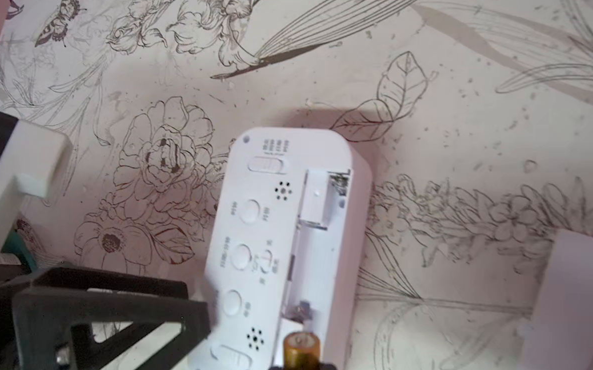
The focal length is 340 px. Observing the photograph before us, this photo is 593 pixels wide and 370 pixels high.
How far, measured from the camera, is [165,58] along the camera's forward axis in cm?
31.0

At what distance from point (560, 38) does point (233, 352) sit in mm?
228

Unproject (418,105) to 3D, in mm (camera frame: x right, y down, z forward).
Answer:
(73, -44, 202)

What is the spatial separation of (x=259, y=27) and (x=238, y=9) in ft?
0.102

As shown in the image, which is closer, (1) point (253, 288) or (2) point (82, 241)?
(1) point (253, 288)

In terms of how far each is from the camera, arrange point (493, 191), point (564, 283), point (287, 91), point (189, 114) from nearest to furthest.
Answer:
point (564, 283) → point (493, 191) → point (287, 91) → point (189, 114)

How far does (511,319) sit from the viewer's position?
0.161 m

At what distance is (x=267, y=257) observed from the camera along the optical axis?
17.1cm

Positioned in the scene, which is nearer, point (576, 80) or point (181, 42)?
point (576, 80)

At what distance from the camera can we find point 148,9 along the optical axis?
33.7cm

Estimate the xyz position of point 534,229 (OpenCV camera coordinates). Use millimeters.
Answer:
(118, 21, 165)

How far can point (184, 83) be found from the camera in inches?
11.55

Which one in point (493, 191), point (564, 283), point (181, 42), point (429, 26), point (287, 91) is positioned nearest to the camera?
point (564, 283)

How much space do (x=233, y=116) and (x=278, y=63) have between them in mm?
51

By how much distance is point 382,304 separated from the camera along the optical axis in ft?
0.613

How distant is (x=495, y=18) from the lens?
19.5 centimetres

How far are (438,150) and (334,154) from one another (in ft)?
0.219

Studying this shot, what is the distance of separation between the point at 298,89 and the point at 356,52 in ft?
0.149

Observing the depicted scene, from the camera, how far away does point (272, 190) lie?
0.178 meters

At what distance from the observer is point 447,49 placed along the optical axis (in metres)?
0.202

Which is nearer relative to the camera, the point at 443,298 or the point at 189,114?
the point at 443,298

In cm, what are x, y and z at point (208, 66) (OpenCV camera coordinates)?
(-7.3, -9.2, 28.4)

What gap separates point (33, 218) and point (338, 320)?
0.342m
